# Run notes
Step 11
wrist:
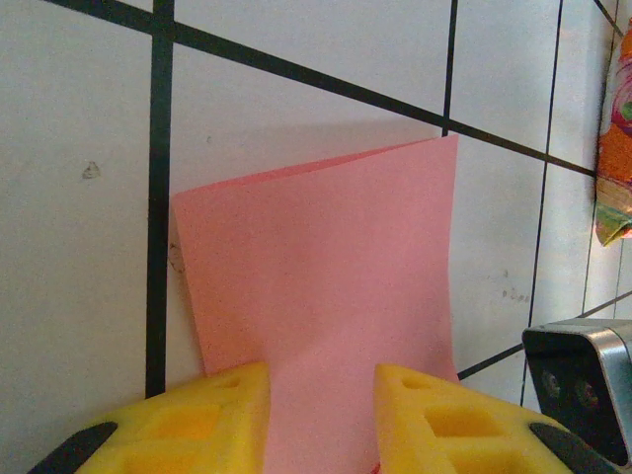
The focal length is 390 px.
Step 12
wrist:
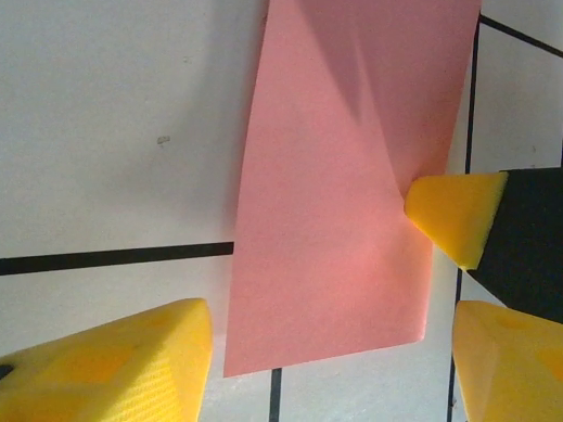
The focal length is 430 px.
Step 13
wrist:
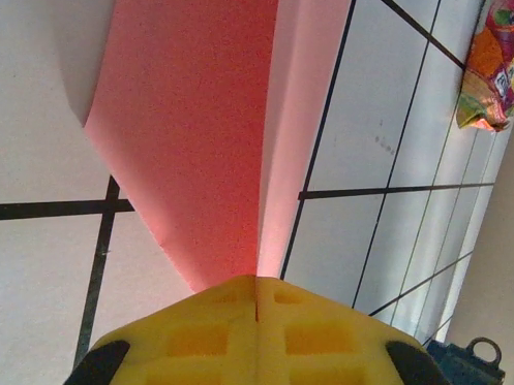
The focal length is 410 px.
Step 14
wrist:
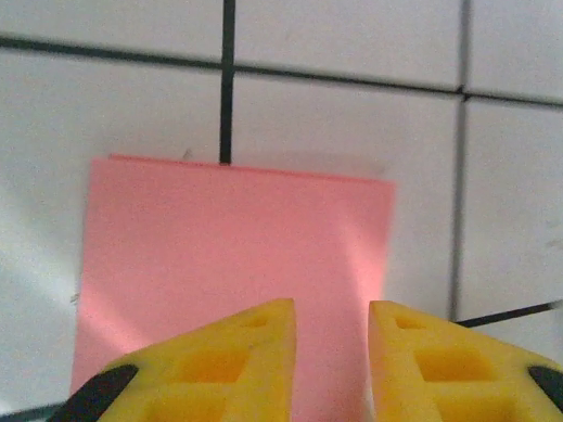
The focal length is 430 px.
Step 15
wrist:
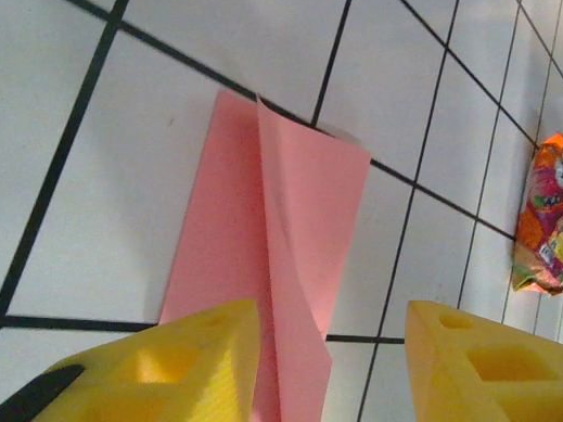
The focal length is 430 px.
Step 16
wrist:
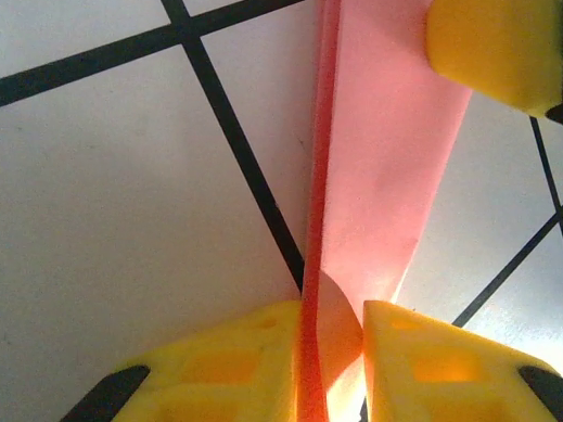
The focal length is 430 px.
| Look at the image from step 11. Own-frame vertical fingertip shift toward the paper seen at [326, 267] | up |
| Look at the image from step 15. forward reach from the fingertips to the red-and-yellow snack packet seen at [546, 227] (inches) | 10.4 |
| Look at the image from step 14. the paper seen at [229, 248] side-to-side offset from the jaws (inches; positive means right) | -1.3 |
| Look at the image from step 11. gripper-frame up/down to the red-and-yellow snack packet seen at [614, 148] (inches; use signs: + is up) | +0.5 |
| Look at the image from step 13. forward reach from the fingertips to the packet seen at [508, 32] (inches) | 9.5 |
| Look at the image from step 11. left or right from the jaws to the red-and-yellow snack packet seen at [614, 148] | right |
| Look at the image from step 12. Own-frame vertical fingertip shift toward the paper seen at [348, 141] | up |
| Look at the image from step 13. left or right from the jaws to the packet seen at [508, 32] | right |
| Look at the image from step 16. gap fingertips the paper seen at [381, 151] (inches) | 1.6 |
